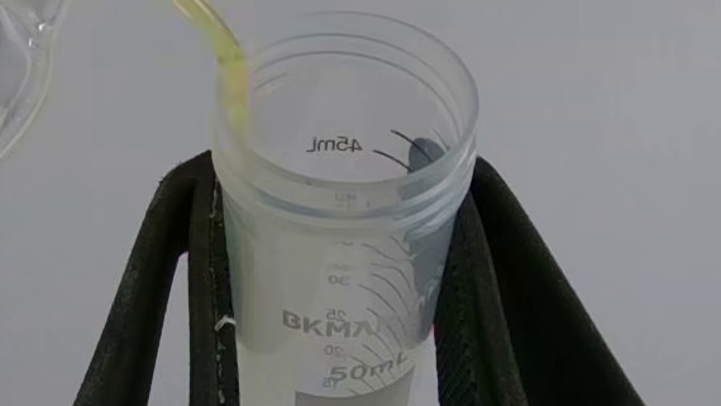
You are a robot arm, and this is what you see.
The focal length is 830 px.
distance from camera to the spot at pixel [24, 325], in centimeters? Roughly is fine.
35 cm

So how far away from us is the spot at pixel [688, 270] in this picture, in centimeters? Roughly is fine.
38 cm

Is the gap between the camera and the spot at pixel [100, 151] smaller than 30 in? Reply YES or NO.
YES

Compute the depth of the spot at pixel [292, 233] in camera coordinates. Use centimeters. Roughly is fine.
14 cm

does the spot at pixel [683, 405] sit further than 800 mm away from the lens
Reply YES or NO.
NO

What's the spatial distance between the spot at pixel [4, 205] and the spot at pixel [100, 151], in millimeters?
49 mm

